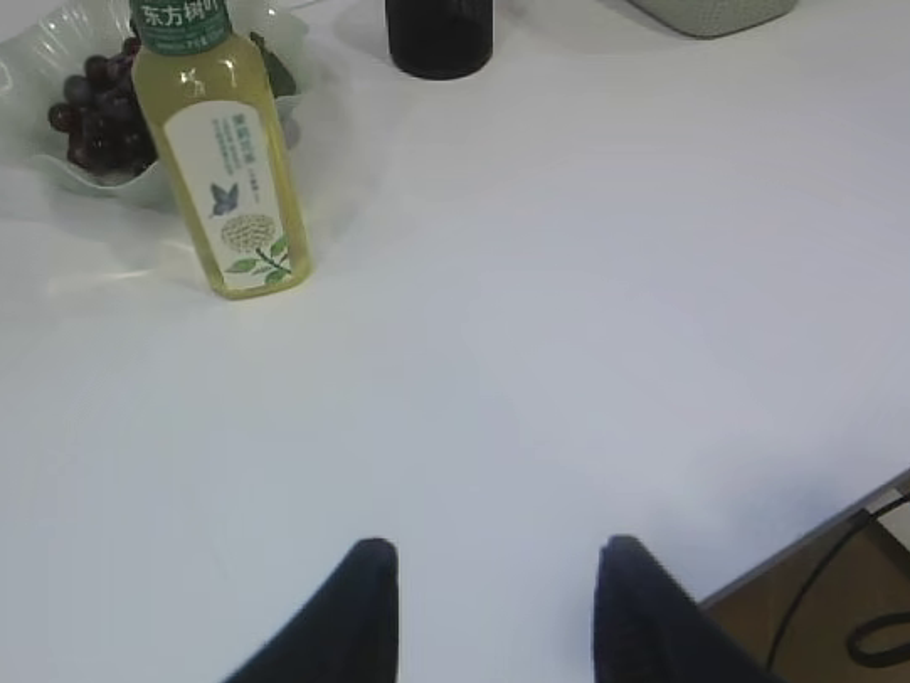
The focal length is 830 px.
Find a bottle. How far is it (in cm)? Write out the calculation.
Pixel: (202, 88)
Endpoints: (160, 157), (279, 126)
Size in the image = √((279 - 160)² + (157 - 126)²) = 123 px
Real size ≈ 5.9 cm
Distance = focal length × real size / size in the image = 830 × 5.9 / 123 = 39.8 cm
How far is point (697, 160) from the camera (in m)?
0.560
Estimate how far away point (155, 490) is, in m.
0.404
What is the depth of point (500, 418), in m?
0.429
